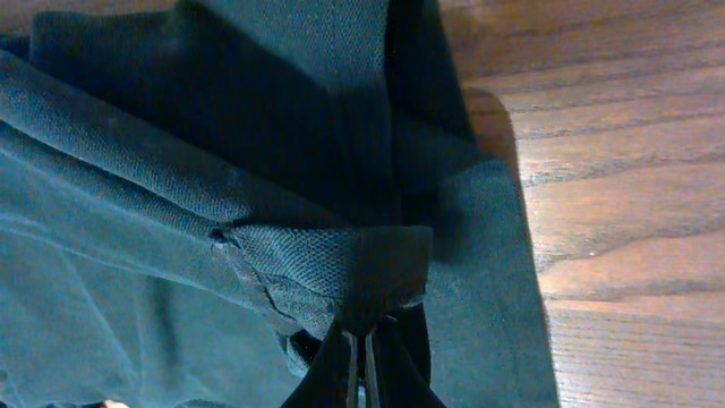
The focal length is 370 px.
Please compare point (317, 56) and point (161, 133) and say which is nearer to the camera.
point (317, 56)

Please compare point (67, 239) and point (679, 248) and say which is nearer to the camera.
point (679, 248)

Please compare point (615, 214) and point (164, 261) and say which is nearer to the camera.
point (615, 214)

